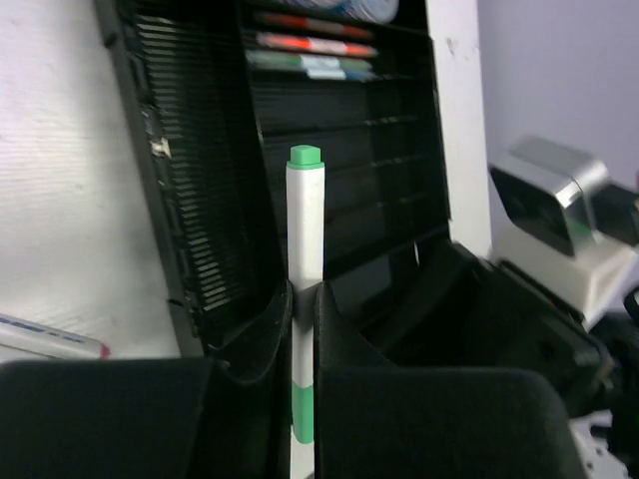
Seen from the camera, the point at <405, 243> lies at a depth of 44.7 cm.
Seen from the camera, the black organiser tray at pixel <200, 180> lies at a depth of 28.2 cm.
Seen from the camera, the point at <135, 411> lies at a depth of 3.7 cm.
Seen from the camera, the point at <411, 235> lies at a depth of 46.2 cm.
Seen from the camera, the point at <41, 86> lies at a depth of 21.9 cm.
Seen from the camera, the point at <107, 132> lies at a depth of 24.3 cm.
